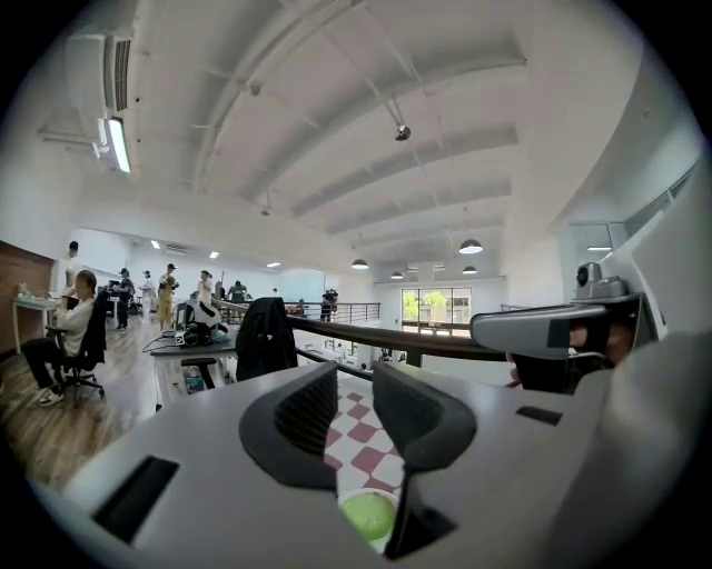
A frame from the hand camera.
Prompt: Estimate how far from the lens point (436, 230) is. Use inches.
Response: 190.4 in

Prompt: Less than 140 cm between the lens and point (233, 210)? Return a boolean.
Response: False

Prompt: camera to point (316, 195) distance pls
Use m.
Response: 3.954 m

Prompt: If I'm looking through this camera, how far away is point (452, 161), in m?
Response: 2.560 m

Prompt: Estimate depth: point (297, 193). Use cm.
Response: 381.8 cm

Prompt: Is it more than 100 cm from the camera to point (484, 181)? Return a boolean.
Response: True

